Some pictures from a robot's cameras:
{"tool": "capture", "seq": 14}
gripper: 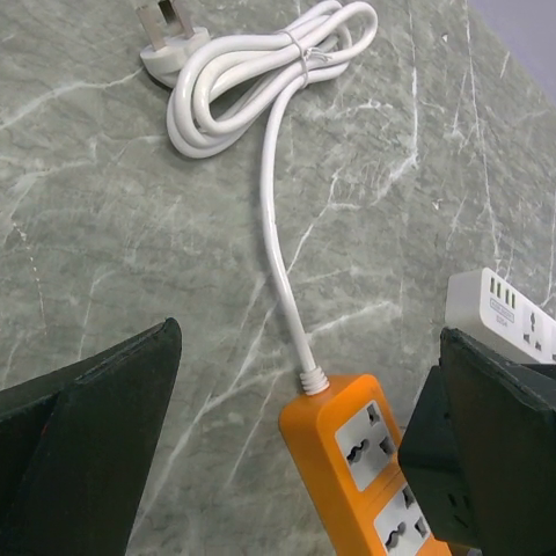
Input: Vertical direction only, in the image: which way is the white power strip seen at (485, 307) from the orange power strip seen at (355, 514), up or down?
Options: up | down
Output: up
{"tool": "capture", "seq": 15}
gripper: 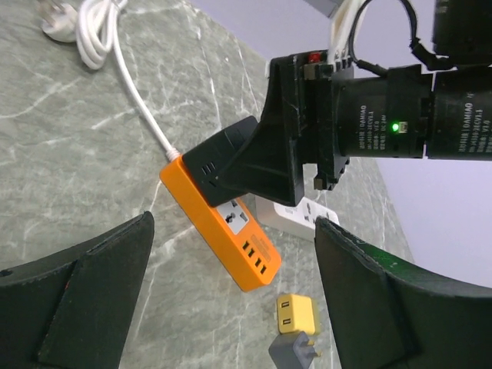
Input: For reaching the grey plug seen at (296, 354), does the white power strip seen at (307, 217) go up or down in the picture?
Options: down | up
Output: down
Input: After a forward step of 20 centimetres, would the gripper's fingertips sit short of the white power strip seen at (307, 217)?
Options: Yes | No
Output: No
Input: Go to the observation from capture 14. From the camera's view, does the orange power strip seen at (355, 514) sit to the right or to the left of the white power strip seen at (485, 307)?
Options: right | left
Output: left
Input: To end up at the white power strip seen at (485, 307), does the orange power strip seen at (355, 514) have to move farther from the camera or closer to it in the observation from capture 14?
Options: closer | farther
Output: farther
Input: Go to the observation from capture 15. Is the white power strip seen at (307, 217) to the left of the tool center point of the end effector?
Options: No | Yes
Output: No
